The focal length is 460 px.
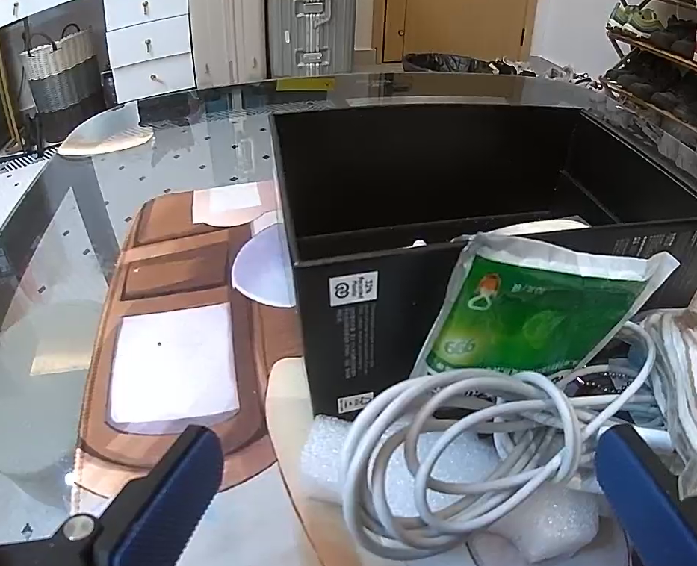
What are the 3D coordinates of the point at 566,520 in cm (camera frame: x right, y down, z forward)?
(6.0, 6.8, 10.7)

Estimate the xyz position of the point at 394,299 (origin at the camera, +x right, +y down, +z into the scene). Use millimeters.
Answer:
(13, 4, 125)

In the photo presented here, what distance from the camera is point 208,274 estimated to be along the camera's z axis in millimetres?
229

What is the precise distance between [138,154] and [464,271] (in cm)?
36.1

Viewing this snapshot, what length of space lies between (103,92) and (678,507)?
2.184m

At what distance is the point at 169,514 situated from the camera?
0.079 m

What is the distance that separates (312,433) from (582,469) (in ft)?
0.263

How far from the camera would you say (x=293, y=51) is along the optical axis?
1652 millimetres

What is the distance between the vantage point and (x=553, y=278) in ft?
0.346

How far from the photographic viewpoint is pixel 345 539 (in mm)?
128

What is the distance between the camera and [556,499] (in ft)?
0.359

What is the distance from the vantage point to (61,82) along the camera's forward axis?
1488 millimetres

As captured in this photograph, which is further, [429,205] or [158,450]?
[429,205]

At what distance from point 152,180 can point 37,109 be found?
1.862 m

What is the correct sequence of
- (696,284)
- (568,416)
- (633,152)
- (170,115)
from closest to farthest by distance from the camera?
(568,416)
(696,284)
(633,152)
(170,115)

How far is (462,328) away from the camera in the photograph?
0.115m

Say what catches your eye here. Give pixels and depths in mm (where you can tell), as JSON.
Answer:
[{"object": "coiled white cable", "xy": [460, 458]}, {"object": "green packet", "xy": [527, 316], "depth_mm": 114}, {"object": "black box", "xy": [333, 316], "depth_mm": 124}, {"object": "shoe rack", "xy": [692, 17], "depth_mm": 1086}]

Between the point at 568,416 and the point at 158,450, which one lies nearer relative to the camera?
the point at 568,416
